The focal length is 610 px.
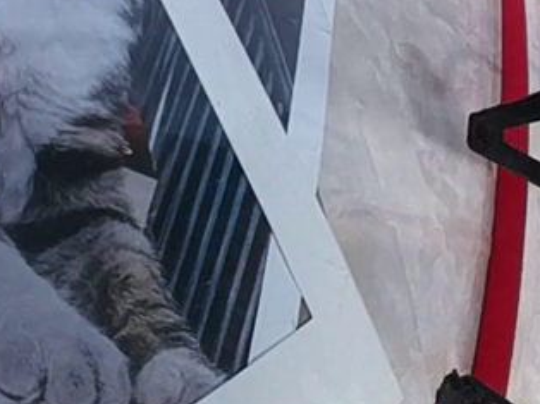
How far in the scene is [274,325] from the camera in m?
0.192

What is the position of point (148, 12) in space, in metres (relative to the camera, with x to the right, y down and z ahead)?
(-0.039, -0.062, 0.191)

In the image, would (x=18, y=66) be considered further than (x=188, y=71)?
No

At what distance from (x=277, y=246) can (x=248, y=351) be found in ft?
0.120

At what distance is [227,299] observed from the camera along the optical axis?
18.3 cm

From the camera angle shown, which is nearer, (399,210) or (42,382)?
(42,382)

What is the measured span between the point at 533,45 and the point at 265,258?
0.277 metres

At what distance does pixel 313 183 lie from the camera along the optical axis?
8.60 inches

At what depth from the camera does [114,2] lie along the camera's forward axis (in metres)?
0.182

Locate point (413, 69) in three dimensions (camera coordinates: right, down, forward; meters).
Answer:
(0.073, -0.064, 0.295)

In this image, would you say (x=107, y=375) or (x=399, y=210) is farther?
(x=399, y=210)

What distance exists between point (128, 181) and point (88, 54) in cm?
4.0

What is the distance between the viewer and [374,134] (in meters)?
0.260

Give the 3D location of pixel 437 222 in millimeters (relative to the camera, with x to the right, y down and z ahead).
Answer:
(77, 11, 274)

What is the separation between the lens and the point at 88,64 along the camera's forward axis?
0.171 m

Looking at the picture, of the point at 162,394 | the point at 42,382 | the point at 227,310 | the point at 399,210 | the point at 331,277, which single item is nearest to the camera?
the point at 42,382

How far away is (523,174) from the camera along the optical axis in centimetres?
25.3

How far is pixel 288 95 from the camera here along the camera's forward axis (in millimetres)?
221

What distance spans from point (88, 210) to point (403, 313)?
0.135 m

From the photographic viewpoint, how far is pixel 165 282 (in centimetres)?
17.1

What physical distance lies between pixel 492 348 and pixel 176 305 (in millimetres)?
170

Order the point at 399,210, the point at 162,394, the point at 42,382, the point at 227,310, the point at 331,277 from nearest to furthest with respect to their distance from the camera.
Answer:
the point at 42,382
the point at 162,394
the point at 227,310
the point at 331,277
the point at 399,210

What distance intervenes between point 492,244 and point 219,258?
178 millimetres
